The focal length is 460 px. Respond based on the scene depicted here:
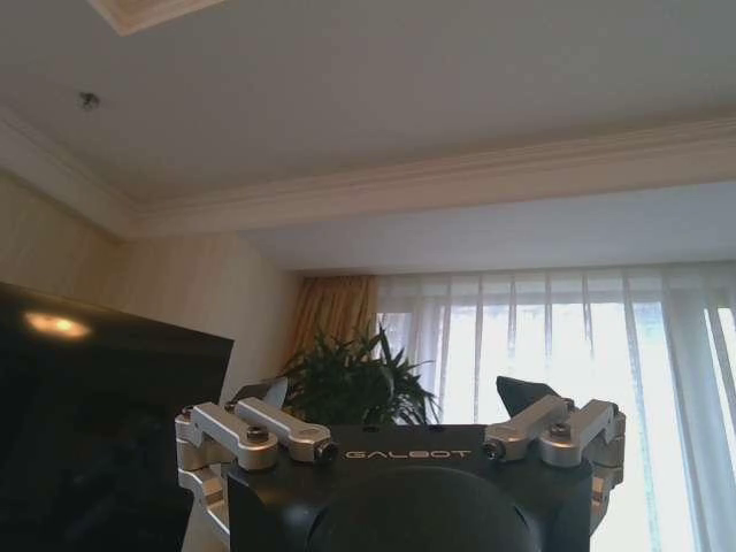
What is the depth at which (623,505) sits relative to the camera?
1966 mm

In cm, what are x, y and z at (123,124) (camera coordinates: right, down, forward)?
(-111.1, -70.2, 202.9)

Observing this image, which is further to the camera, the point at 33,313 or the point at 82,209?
the point at 82,209

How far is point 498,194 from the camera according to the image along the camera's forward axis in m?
1.842

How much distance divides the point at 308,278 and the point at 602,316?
172.9cm

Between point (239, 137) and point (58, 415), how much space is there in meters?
1.319

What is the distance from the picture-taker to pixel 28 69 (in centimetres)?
178.9

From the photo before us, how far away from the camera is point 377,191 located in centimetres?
207.2

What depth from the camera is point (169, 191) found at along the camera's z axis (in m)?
2.512

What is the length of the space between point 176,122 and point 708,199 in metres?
2.155

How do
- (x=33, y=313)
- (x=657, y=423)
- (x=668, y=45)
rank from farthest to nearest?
(x=657, y=423) → (x=33, y=313) → (x=668, y=45)

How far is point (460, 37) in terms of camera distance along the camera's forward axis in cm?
142.7

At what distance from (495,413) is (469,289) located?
28.83 inches

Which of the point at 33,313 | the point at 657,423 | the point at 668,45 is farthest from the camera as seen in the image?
the point at 657,423

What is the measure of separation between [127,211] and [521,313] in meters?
2.328

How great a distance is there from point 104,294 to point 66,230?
15.53 inches

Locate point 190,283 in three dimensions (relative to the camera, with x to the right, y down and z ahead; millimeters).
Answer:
(-926, 17, 2329)

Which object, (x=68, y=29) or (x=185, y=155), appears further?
(x=185, y=155)

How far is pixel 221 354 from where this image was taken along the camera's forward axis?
1.965 metres

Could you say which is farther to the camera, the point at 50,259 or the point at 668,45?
the point at 50,259

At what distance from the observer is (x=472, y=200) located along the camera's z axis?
187.9 centimetres

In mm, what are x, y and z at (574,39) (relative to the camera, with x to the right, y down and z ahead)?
(631, -741, 1384)

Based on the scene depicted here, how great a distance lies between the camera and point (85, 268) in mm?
2507
